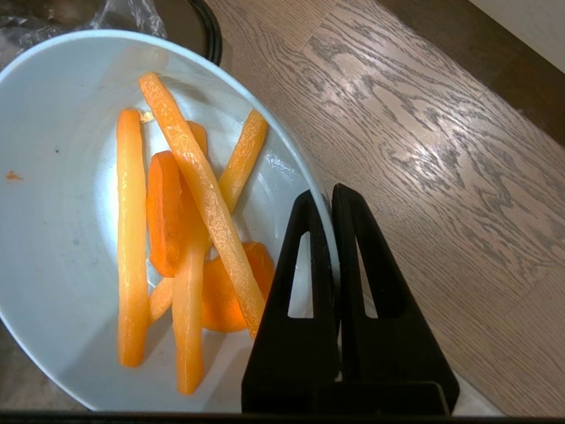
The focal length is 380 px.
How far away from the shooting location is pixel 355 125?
711 millimetres

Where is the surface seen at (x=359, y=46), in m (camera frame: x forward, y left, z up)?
(0.694, -0.143, 0.305)

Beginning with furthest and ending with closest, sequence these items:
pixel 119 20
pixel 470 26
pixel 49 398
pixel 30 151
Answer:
1. pixel 49 398
2. pixel 470 26
3. pixel 119 20
4. pixel 30 151

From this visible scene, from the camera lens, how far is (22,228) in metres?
0.135

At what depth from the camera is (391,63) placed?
26.90 inches

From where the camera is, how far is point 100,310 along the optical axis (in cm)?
15.0

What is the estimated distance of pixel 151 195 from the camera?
12.7 centimetres

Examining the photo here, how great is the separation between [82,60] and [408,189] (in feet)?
2.165

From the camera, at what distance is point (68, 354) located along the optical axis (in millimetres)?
135

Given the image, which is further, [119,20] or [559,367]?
[559,367]

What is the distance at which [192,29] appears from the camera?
2.304ft

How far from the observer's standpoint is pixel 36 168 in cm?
13.5

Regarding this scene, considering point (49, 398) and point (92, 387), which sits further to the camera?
point (49, 398)

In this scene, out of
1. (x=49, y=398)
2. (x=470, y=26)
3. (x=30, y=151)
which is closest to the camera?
(x=30, y=151)

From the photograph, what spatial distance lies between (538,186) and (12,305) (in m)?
0.758

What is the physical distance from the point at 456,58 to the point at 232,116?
2.151 feet

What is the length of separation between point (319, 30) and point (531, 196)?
492 mm

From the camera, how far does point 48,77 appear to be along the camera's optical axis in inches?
4.47

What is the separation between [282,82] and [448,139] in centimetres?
32.8

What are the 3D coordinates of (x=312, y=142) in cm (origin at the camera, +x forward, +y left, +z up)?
(73.2, -5.8, 13.5)

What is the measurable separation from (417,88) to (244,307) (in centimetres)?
66.2

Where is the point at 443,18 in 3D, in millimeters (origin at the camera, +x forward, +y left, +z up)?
(654, -284, 342)
